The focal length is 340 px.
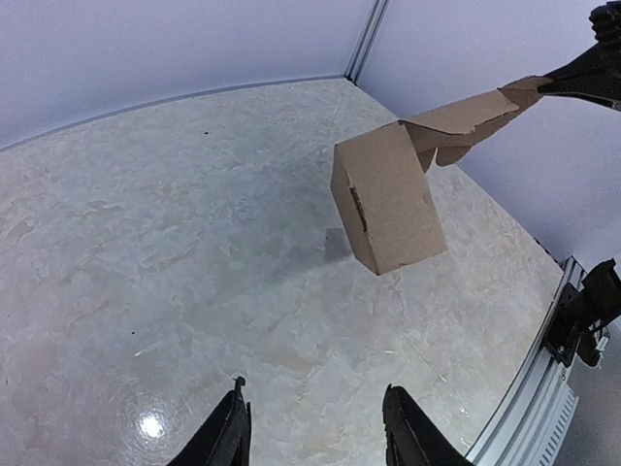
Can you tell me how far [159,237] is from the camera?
0.379m

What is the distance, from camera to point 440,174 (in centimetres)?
64.8

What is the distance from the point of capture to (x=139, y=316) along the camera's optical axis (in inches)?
12.28

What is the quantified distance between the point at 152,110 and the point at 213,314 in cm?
39.9

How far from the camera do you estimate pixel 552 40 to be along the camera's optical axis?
482mm

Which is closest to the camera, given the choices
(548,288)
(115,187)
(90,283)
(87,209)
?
(90,283)

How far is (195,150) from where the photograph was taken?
0.494 meters

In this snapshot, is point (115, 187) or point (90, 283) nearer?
point (90, 283)

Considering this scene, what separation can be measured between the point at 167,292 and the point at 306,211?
219mm

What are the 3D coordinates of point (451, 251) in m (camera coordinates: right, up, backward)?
(0.218, -0.028, -0.504)

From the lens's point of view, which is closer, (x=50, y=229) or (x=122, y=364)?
(x=122, y=364)

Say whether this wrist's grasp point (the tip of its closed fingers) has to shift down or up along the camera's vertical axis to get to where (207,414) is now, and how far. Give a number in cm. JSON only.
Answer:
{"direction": "down", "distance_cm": 11.3}

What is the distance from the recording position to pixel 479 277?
487 millimetres

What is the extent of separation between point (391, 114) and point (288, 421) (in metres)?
0.693

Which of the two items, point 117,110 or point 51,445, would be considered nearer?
point 51,445

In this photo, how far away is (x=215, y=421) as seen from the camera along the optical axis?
74mm

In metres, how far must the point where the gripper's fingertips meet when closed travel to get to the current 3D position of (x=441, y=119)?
0.190

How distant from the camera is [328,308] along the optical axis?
38.3 cm

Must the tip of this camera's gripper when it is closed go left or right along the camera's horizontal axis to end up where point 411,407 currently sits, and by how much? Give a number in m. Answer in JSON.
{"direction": "right", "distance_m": 0.025}

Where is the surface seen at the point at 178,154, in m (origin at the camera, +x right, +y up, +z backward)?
(-0.199, 0.117, -0.477)

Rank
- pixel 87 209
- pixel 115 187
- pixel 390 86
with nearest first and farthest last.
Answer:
pixel 87 209 → pixel 115 187 → pixel 390 86

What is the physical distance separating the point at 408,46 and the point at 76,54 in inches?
28.56

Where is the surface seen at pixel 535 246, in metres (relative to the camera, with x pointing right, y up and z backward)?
(0.455, -0.025, -0.596)

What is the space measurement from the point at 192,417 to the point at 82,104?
0.529m

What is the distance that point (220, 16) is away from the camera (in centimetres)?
53.2

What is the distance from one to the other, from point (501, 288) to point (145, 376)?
50.4 centimetres

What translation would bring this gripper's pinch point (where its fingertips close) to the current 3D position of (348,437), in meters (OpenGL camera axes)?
(0.035, -0.146, -0.196)
